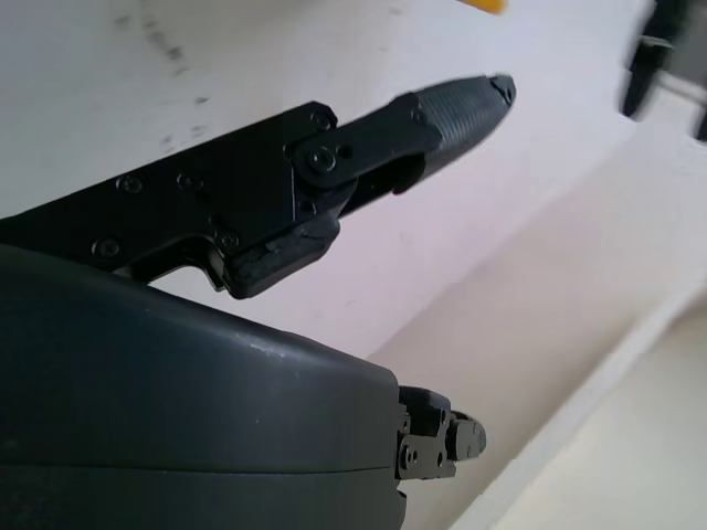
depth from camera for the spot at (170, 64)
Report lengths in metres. That's 0.230 metres.
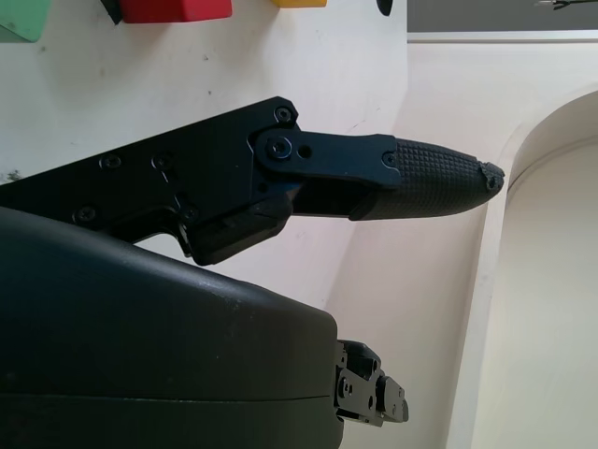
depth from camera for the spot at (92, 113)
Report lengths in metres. That's 0.210 metres.
